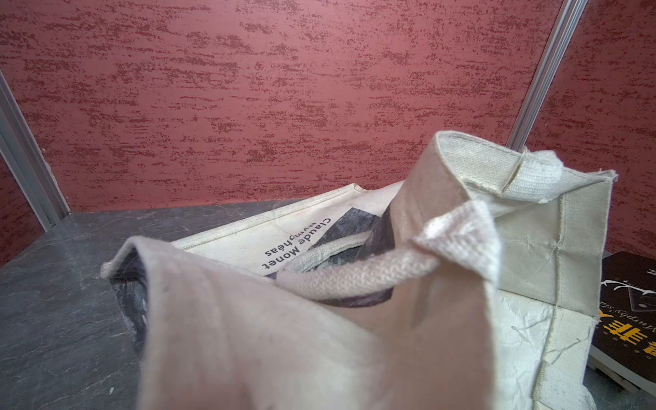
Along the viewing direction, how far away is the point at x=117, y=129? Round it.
46 cm
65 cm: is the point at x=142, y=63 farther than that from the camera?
no
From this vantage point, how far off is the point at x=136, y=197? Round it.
53 cm
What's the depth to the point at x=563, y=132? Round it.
62 cm
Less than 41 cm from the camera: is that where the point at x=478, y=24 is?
no
